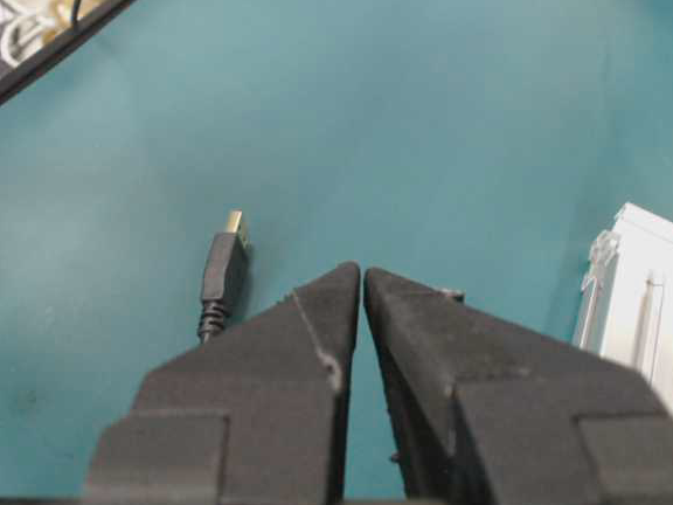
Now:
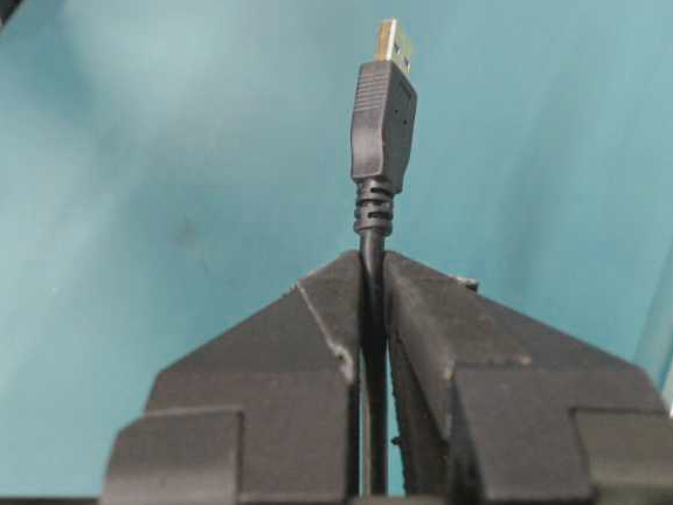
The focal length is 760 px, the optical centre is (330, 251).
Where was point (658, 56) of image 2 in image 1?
[495, 276]
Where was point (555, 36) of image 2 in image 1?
[405, 254]
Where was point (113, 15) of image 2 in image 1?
[0, 207]
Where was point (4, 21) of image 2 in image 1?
out of view
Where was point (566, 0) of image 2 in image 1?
[414, 227]
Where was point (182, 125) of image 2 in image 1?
[50, 303]
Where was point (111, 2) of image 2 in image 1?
[0, 197]
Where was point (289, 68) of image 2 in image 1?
[161, 262]
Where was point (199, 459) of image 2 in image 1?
on the gripper
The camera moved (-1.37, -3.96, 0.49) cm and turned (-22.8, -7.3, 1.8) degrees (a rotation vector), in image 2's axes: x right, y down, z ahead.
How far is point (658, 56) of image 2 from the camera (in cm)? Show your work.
Match in image 1: (495, 276)
Lens distortion: small
With the camera's turn undone = (495, 276) rotated by (22.8, 7.3, -1.8) degrees = (613, -53)
Shift in y = -53 - 56 = -109 px
Pixels from centre = -53 - 251 = -304 px
Depth = (focal length * move down - pixels from centre * move ahead) / shift = (760 * (-3.96) - (-304) * 0.49) / (-109) = (-3009.6 - (-148.96)) / (-109) = -2860.64 / (-109) = 26.2 cm
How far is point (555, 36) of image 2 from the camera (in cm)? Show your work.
Match in image 1: (405, 254)
Lens distortion: small
With the camera's turn undone = (405, 254) rotated by (22.8, 7.3, -1.8) degrees = (512, -73)
Shift in y = -73 - 36 = -109 px
Pixels from centre = -73 - 251 = -324 px
Depth = (focal length * move down - pixels from centre * move ahead) / shift = (760 * (-3.96) - (-324) * 0.49) / (-109) = (-3009.6 - (-158.76)) / (-109) = -2850.84 / (-109) = 26.2 cm
